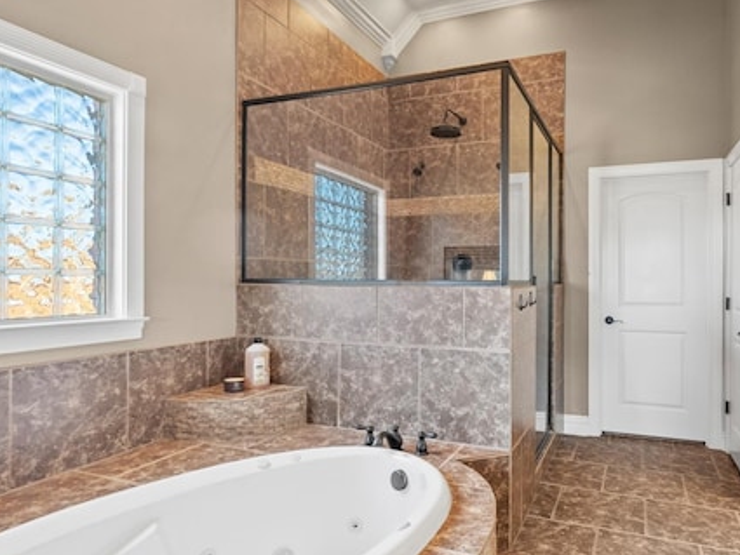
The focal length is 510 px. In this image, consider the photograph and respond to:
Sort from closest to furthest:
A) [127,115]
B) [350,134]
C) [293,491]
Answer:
1. [293,491]
2. [127,115]
3. [350,134]

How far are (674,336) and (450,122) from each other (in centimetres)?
228

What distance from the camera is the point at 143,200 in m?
2.41

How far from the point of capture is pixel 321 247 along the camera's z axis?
9.86 feet

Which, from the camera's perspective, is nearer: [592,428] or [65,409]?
[65,409]

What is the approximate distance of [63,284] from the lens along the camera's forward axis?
221cm

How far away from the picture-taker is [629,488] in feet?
9.01

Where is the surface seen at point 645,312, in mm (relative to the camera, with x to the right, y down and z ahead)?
(2099, 265, 3593)

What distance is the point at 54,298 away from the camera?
2.18m

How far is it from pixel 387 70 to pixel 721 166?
110 inches

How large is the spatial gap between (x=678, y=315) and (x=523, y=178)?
1.81m

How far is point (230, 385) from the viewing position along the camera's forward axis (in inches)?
102

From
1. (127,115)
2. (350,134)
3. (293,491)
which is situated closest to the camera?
(293,491)

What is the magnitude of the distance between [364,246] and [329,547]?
161 cm

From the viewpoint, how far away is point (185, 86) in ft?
8.65

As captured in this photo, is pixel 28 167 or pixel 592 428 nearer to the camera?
pixel 28 167

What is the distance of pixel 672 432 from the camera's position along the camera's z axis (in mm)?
3500

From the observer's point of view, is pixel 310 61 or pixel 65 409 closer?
pixel 65 409

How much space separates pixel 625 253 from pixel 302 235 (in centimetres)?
244

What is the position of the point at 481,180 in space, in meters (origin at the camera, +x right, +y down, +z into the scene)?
(0.67, -0.57, 2.93)

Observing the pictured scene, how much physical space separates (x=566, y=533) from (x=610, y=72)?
3.23 m

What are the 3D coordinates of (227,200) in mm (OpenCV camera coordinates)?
(-745, -410, 2873)

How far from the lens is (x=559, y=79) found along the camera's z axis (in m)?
3.83
